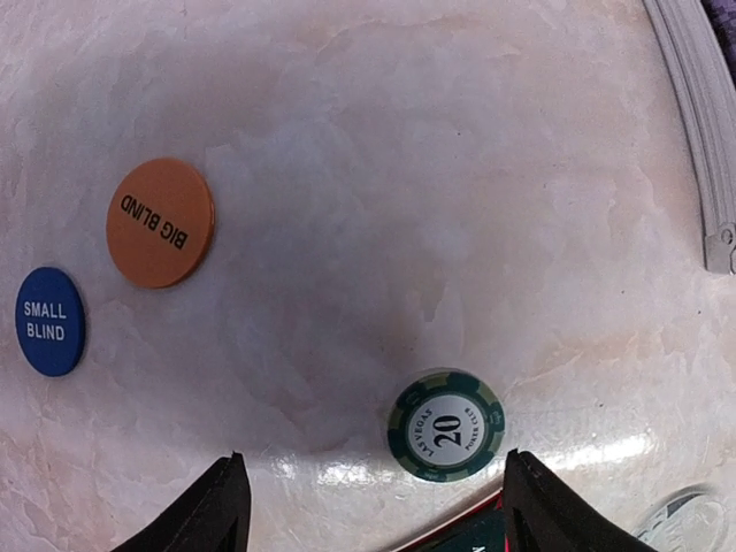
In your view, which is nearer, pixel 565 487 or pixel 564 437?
pixel 565 487

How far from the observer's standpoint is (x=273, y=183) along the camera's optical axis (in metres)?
0.135

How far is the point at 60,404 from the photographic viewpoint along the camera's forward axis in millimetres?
142

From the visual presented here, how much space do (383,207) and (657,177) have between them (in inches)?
4.20

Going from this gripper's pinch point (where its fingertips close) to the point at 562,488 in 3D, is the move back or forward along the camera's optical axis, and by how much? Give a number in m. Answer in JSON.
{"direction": "back", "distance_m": 0.024}

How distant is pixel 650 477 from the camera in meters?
0.124

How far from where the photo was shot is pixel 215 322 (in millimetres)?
136

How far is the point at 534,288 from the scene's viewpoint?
0.129 metres

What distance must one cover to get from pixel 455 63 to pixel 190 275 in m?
0.123

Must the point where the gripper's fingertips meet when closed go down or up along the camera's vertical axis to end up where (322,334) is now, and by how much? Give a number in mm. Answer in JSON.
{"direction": "up", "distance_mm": 32}

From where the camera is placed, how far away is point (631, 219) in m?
0.126

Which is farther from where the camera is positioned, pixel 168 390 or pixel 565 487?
pixel 168 390

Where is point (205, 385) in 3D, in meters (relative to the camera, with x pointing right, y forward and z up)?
(-0.060, 0.136, -0.040)

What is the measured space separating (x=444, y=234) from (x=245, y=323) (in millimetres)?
74

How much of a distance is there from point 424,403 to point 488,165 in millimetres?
82

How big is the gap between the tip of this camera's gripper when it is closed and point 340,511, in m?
0.053

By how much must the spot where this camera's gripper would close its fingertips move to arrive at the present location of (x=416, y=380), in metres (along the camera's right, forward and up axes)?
(0.015, 0.037, 0.016)

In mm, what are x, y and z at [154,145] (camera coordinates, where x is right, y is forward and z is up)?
(-84, 139, 52)

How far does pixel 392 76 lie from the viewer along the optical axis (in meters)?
0.133

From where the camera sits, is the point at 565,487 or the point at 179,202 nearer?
the point at 565,487

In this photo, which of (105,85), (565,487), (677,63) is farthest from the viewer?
(105,85)

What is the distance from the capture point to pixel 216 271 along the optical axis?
136 millimetres

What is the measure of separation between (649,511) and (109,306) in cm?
24.0

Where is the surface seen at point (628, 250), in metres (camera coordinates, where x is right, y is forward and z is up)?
(0.094, 0.126, 0.010)

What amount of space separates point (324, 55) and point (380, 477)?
154 millimetres

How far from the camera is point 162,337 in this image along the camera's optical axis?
138 mm

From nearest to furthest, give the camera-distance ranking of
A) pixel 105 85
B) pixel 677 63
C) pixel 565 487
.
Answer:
pixel 565 487 < pixel 677 63 < pixel 105 85
